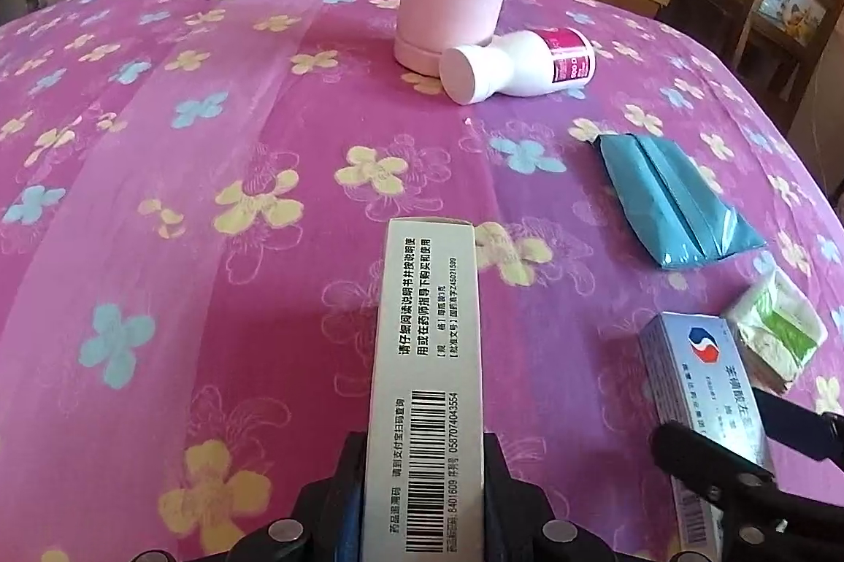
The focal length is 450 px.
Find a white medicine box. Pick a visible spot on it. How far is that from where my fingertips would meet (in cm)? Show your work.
Where the fingertips would meet: at (419, 458), depth: about 13.1 cm
White medicine box: at (430, 390), depth: about 10.7 cm
Ahead = object depth - fingertip depth = 10.7 - 13.1 = -2.4 cm
Right of the fingertips: about 0.3 cm
Down from the fingertips: about -2.3 cm
Distance = sqrt(ahead^2 + right^2 + down^2) = sqrt((-2.4)^2 + 0.3^2 + (-2.3)^2) = 3.3 cm
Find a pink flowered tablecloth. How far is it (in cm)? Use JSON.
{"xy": [134, 214], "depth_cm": 18.7}
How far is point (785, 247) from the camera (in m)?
0.25
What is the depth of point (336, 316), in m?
0.17
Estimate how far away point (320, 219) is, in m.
0.20
